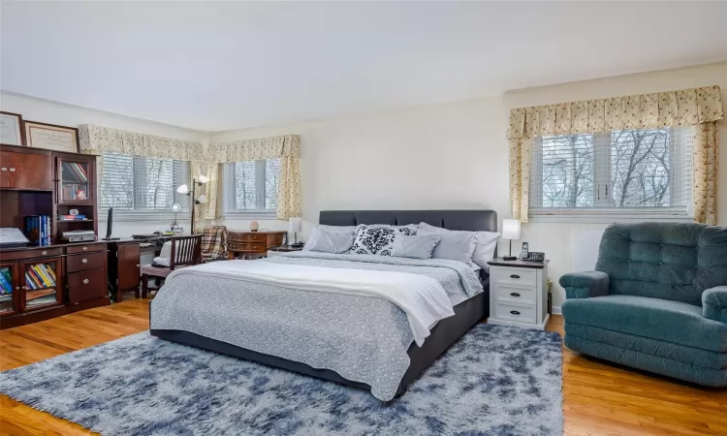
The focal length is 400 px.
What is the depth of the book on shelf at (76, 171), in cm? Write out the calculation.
Opposite edges: (73, 162), (86, 182)
Physical size ~ 28.0 cm
Size in pixels = sqrt((86 - 73)**2 + (182 - 162)**2) = 24 px
Distance = focal length * physical size / size in pixels = 400 * 28.0 / 24 = 466.7 cm
